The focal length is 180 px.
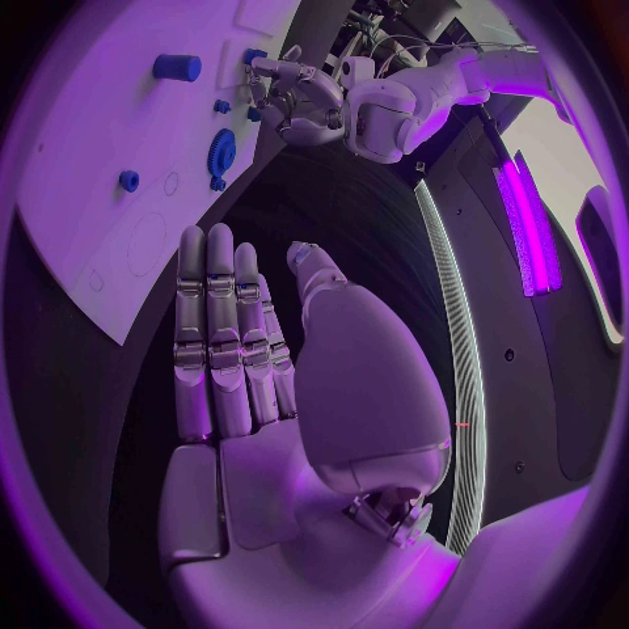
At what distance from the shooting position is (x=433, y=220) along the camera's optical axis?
6.174 ft

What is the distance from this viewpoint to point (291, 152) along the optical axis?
1.214 m

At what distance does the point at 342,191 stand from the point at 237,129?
1265mm

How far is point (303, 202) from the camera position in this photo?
3.374ft

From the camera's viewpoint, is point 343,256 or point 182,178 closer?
point 182,178

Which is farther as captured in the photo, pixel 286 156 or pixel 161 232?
pixel 286 156

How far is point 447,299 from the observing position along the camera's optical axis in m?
1.354

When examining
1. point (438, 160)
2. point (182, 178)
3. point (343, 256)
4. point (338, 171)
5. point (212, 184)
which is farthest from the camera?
point (438, 160)

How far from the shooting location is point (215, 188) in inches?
8.98

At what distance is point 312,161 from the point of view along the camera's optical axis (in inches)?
50.67

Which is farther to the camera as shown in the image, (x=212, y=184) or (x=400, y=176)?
(x=400, y=176)

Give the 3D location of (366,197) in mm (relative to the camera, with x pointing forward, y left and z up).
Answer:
(1446, -524, 871)

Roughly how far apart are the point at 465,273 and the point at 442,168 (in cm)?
181.0

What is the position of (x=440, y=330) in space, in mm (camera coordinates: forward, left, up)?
(1244, -1108, -109)

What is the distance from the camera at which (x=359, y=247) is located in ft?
3.640

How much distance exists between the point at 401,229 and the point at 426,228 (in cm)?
84.2

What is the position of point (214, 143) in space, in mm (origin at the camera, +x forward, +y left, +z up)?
(175, 129, 186)

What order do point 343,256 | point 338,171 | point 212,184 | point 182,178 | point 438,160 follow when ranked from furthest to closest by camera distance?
point 438,160 → point 338,171 → point 343,256 → point 212,184 → point 182,178

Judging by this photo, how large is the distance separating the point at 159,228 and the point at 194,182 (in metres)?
0.073

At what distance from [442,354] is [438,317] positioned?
0.283 meters

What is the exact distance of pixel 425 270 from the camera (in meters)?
1.467

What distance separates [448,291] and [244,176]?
5.893 feet

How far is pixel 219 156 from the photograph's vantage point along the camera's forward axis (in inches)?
7.58
